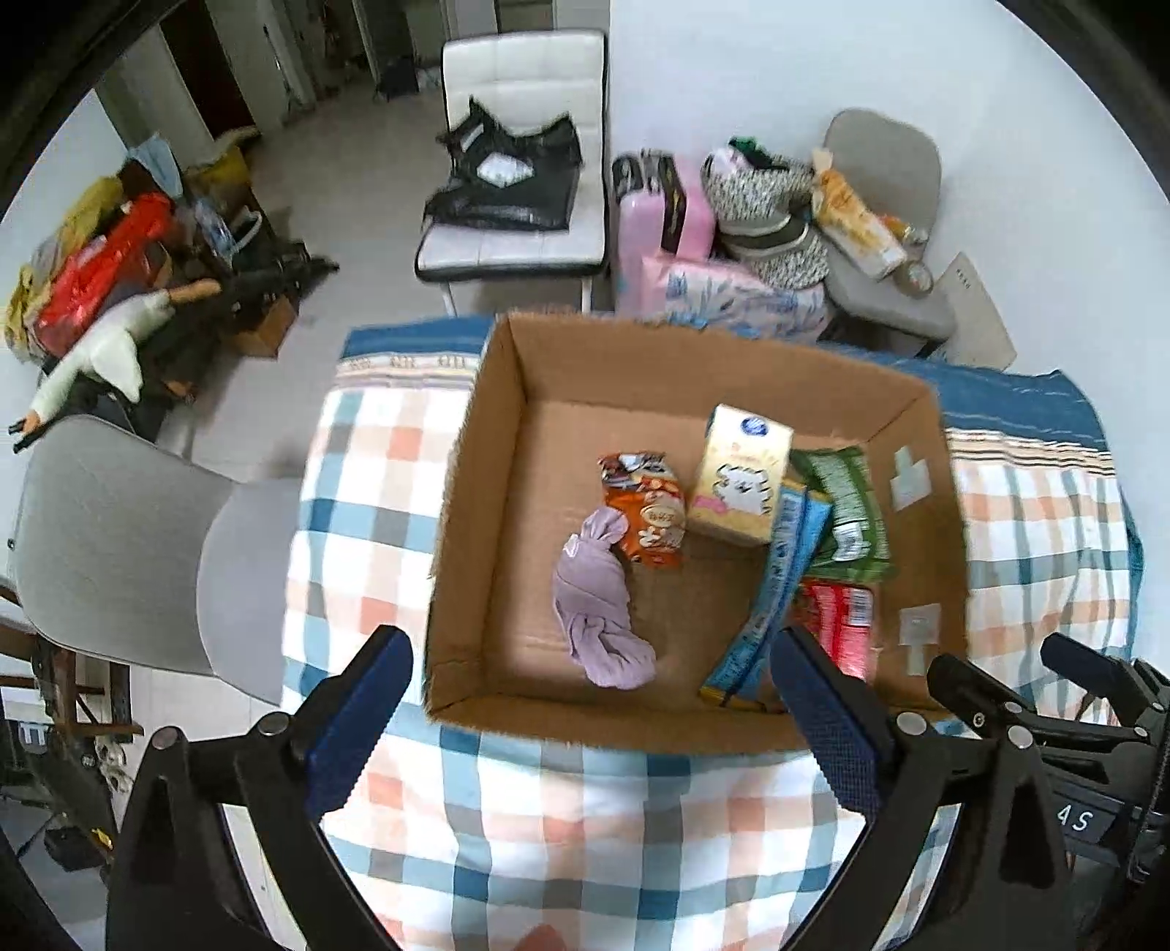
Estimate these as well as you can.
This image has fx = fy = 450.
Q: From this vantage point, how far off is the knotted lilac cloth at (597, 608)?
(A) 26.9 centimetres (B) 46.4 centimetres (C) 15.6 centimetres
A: (A)
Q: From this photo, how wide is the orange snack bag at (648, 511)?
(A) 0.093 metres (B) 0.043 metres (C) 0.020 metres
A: (B)
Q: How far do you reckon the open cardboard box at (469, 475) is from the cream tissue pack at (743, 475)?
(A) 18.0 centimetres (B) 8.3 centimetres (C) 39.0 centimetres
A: (A)
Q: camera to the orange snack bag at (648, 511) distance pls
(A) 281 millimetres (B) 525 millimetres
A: (A)
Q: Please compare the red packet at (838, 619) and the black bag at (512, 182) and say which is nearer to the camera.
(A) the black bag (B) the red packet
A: (B)
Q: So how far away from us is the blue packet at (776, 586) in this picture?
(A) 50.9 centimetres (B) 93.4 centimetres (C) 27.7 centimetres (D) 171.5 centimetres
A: (C)
